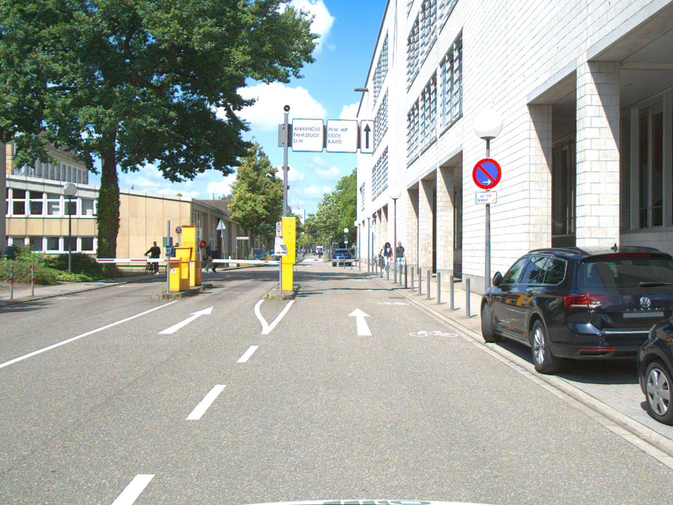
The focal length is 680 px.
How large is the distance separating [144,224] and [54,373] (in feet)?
141

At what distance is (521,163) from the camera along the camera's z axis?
1712cm

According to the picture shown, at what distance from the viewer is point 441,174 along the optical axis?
95.4 ft

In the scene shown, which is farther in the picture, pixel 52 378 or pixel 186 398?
pixel 52 378

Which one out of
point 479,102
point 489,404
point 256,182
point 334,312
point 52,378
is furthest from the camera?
point 256,182

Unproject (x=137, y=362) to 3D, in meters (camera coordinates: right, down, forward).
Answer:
(-2.59, 1.37, 8.87)

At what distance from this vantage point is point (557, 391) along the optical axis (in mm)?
7451

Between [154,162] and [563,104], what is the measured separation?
27.3 meters

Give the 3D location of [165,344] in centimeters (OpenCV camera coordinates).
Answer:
(-269, 137, 1068)

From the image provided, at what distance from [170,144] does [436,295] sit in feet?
67.8

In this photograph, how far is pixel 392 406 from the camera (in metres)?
6.53

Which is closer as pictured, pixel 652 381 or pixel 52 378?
pixel 652 381

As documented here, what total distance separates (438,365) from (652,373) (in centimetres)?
307

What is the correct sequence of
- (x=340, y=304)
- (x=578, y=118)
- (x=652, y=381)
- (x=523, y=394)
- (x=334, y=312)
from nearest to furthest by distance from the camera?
(x=652, y=381) < (x=523, y=394) < (x=578, y=118) < (x=334, y=312) < (x=340, y=304)

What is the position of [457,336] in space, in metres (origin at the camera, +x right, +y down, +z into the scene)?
(2.16, 1.42, 12.08)

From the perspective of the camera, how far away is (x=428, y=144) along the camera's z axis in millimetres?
32734

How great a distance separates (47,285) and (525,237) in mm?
17748

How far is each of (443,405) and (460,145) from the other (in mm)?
18958

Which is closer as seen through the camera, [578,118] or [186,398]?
[186,398]

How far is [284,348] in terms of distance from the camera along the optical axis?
10.3 metres

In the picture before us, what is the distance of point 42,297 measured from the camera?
2089 centimetres

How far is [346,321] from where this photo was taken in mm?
14124

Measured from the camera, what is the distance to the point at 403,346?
34.7ft
